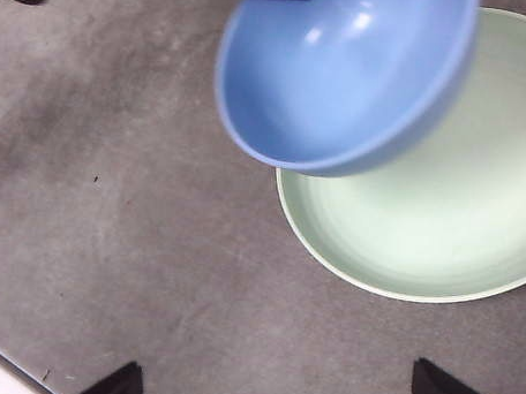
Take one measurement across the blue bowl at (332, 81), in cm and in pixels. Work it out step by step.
True size ≈ 12.5 cm
Edge pixels: (216, 77), (463, 77)
Size in pixels = 463 - 216 = 247 px
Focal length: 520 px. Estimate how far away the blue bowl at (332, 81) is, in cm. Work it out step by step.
Distance from the camera = focal length * true size / size in pixels = 520 * 12.5 / 247 = 26.3 cm
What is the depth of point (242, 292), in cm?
34.8
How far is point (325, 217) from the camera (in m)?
0.344
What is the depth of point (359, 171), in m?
0.257
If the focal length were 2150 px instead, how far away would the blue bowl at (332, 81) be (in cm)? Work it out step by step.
Distance from the camera = focal length * true size / size in pixels = 2150 * 12.5 / 247 = 108.8 cm
